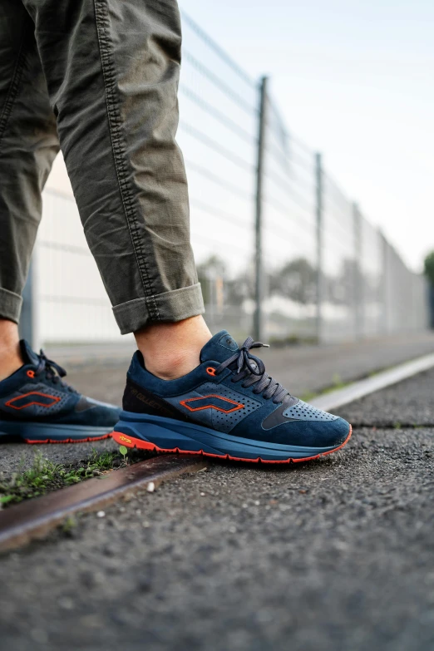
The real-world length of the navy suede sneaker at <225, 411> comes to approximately 282 mm.
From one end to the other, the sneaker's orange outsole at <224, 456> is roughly 288 mm.
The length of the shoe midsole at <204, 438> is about 275 mm.
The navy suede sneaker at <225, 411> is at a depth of 1084 mm.
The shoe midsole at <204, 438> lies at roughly 1081 mm from the camera.
